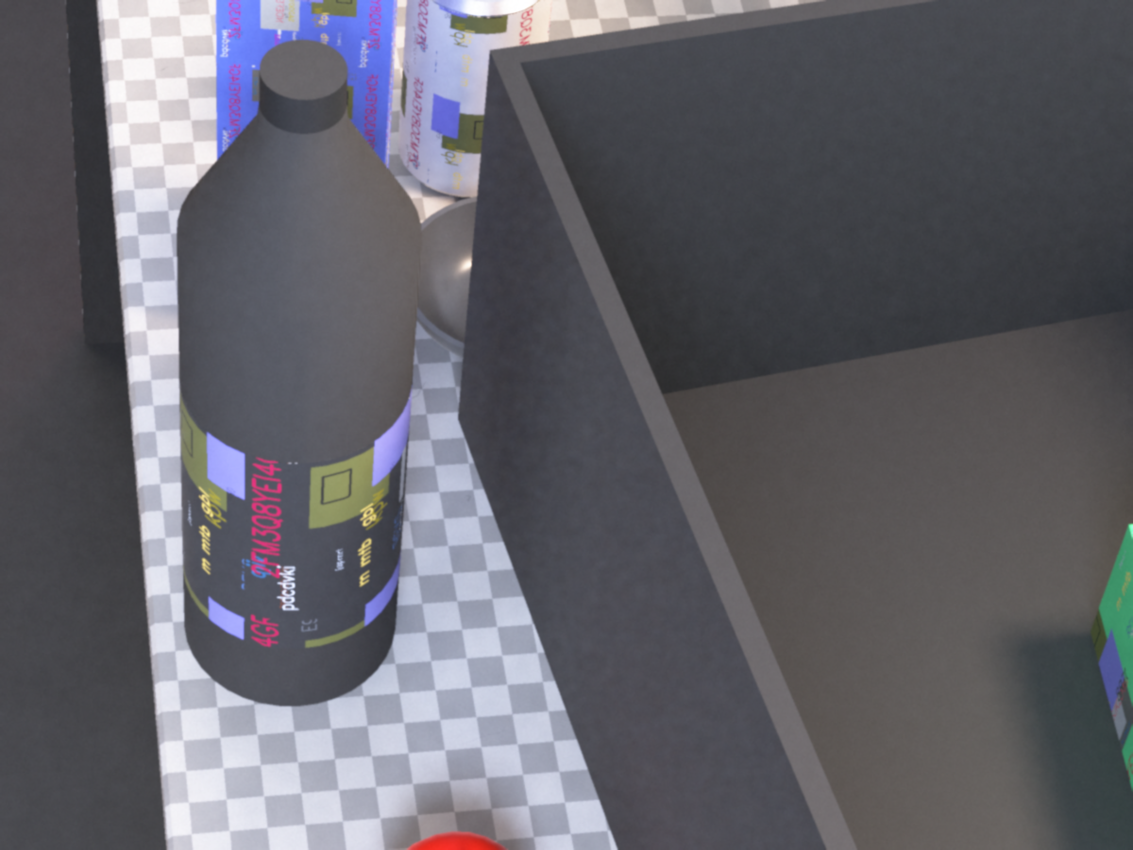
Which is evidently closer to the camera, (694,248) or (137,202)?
(694,248)

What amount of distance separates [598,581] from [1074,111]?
314mm

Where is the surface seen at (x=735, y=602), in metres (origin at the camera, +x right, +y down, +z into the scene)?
(0.056, 0.059, 1.009)

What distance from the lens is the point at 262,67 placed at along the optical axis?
40.38 inches

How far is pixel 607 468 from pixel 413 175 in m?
0.35

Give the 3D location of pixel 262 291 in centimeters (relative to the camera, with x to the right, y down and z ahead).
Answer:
(-10.6, -4.7, 105.4)

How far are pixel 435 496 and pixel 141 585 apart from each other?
967 mm

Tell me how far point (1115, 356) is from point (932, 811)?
0.28 meters

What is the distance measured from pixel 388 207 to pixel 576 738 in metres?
0.27

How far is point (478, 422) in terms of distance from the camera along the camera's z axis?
51.36 inches

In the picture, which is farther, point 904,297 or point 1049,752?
point 904,297

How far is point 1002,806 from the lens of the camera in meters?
1.23

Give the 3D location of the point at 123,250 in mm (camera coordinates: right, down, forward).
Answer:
(-204, -80, 1391)

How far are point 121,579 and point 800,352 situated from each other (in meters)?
0.99

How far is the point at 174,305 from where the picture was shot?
53.99 inches

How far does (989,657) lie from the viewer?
127.6 centimetres

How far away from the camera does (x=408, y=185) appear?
143.4 cm

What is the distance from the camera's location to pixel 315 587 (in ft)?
3.86

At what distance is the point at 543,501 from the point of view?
121.9cm

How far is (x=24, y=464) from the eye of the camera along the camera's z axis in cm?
230.5
